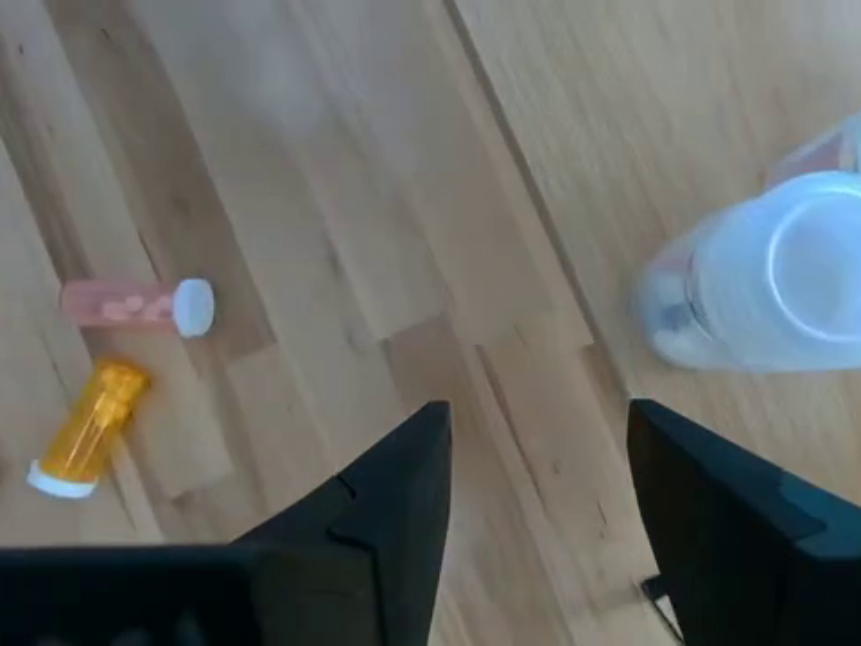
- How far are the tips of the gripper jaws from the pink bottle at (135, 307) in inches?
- ~10 inches
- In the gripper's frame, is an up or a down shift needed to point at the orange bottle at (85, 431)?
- down
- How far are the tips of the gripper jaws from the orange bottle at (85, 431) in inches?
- ~10 inches
